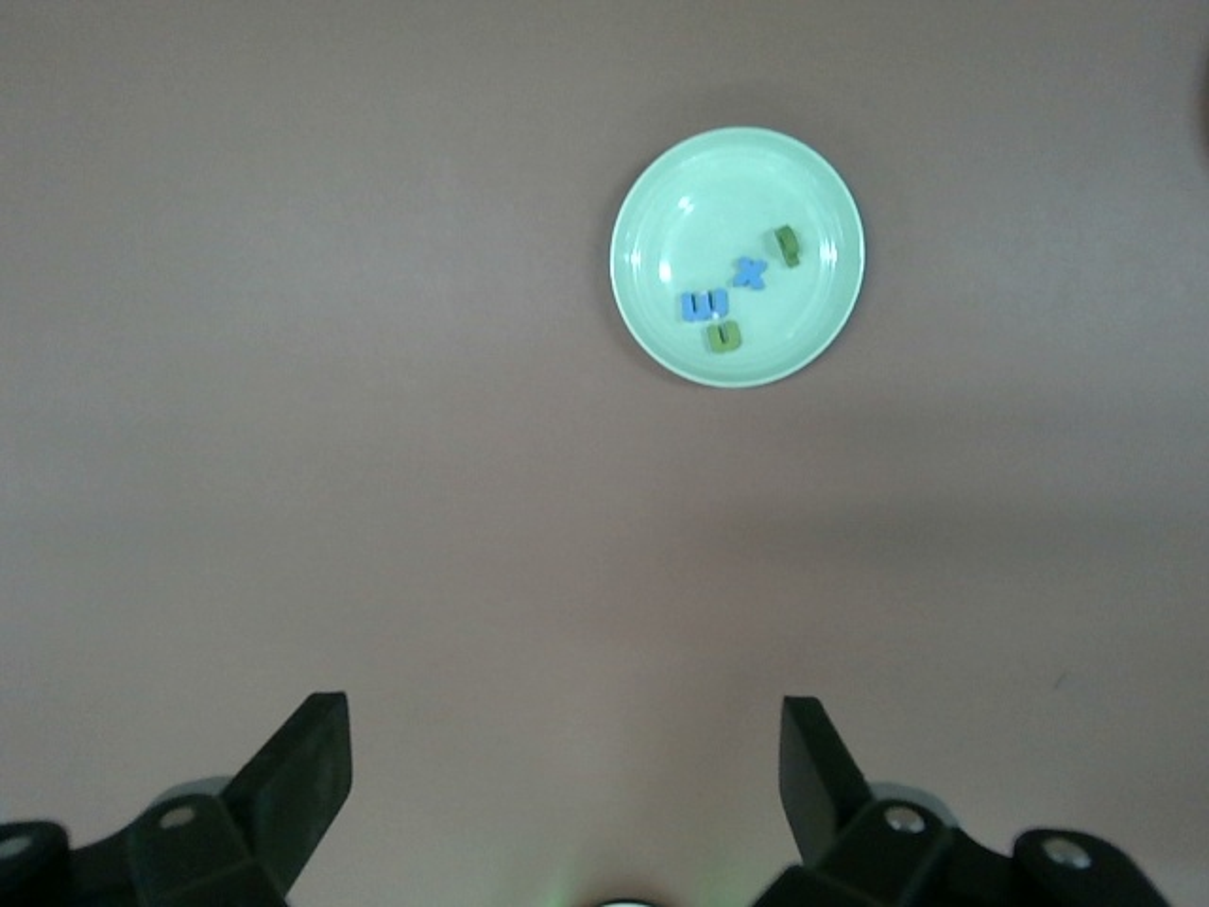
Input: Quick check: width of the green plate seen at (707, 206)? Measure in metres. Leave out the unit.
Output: 0.202
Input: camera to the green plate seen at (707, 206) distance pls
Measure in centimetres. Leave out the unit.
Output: 59.4
